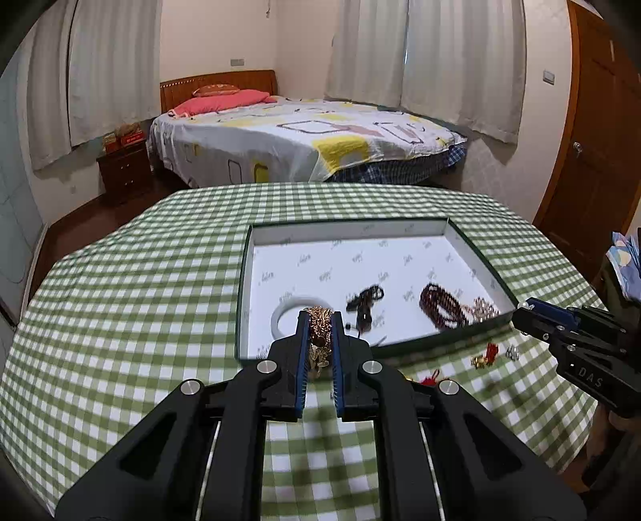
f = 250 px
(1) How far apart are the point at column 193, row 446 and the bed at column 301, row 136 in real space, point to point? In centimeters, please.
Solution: 71 cm
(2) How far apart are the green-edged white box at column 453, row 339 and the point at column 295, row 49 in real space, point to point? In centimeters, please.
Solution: 291 cm
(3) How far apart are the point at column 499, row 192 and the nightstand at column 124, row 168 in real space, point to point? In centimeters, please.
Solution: 287 cm
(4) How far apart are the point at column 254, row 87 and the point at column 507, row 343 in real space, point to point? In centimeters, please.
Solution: 296 cm
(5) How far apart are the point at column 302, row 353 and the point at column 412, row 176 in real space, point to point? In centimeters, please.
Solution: 115 cm
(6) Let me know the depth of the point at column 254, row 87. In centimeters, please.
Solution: 219 cm
